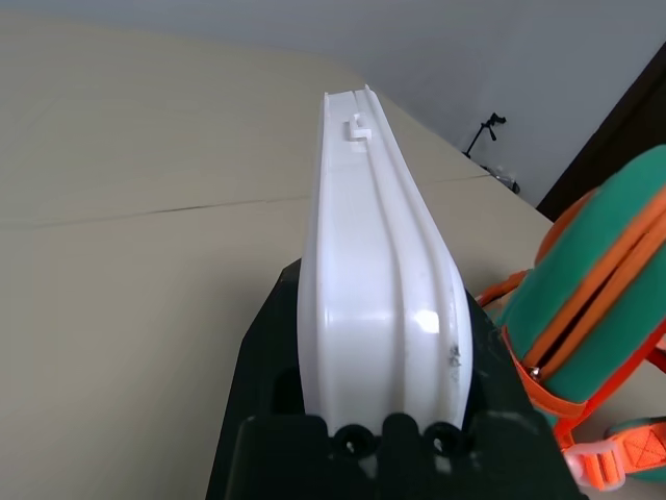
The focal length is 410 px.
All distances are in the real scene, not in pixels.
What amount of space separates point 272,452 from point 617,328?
257mm

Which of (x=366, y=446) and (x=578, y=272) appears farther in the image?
(x=578, y=272)

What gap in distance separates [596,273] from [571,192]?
1847 mm

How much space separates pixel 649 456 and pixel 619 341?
0.11 metres

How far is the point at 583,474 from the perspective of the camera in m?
0.29

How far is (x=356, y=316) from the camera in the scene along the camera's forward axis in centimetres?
7.4

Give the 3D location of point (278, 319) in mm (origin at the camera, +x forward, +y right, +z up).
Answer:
(89, -12, -15)

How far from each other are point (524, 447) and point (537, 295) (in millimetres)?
239

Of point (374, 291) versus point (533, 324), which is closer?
point (374, 291)

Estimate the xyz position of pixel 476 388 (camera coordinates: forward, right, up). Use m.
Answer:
(0.074, 0.025, -0.025)

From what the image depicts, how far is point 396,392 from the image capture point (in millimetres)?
72

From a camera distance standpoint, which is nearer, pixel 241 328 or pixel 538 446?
pixel 538 446

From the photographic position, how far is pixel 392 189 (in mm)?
104

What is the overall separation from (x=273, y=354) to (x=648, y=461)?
1.090 feet

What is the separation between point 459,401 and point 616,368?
240 millimetres

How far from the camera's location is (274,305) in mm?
92

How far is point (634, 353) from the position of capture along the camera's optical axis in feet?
0.82

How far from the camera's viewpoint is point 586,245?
0.26 meters

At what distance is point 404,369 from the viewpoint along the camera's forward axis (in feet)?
0.24

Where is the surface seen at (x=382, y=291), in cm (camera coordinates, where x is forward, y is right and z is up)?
(7.7, 0.9, -0.7)

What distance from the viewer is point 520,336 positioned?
0.922 feet
